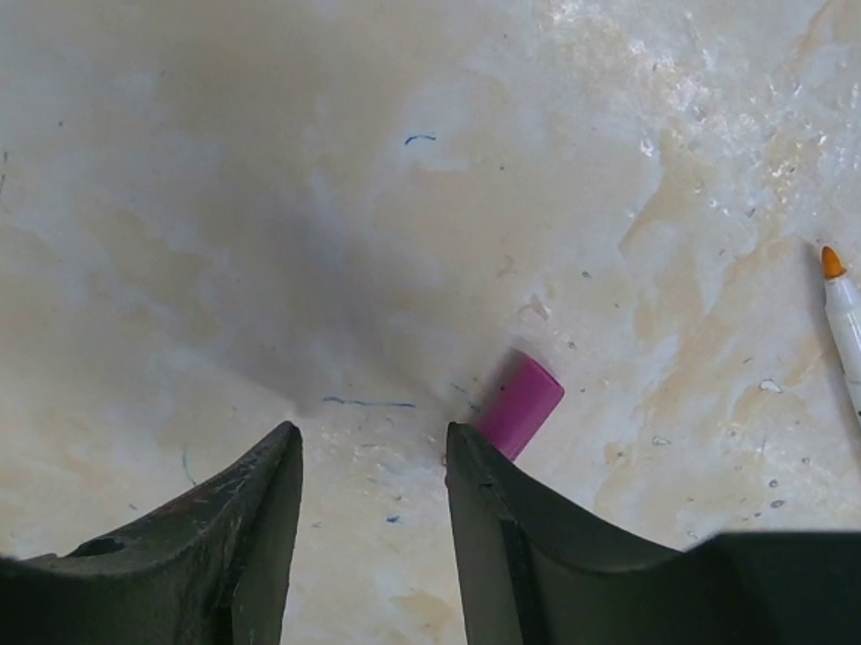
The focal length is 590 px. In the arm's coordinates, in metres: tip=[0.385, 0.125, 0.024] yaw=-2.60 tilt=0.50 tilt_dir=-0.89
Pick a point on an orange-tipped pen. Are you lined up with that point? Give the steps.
Orange-tipped pen: pixel (833, 264)
Where the gripper would land: (380, 427)
Offset right in the image ≈ 0.103 m
Offset up in the image ≈ 0.048 m
Image right, in the arm's axes = (cos(yaw), sin(yaw)) = (cos(-2.60), sin(-2.60)) = (-0.857, -0.516)
Image up, in the arm's axes = (-sin(yaw), cos(yaw)) = (0.516, -0.857)
Move = offset right · image right + offset up · image up = 0.103 · (-0.857, -0.516) + 0.048 · (0.516, -0.857) = (-0.064, -0.094) m
Goal = tip + move = (0.385, 0.125) + (-0.064, -0.094) = (0.321, 0.031) m
Distance to move = √((-0.064)² + (-0.094)²) = 0.114 m
Lined up (within 0.02 m)? 0.114 ≥ 0.02, so no
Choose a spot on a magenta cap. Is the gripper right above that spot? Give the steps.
Magenta cap: pixel (531, 395)
Where the gripper would land: (380, 427)
Offset right in the image ≈ 0.039 m
Offset up in the image ≈ 0.011 m
Image right, in the arm's axes = (cos(yaw), sin(yaw)) = (cos(-2.60), sin(-2.60)) = (-0.857, -0.516)
Image up, in the arm's axes = (-sin(yaw), cos(yaw)) = (0.516, -0.857)
Move = offset right · image right + offset up · image up = 0.039 · (-0.857, -0.516) + 0.011 · (0.516, -0.857) = (-0.028, -0.030) m
Goal = tip + move = (0.385, 0.125) + (-0.028, -0.030) = (0.357, 0.095) m
Distance to move = √((-0.028)² + (-0.030)²) = 0.041 m
Lined up (within 0.02 m)? 0.041 ≥ 0.02, so no
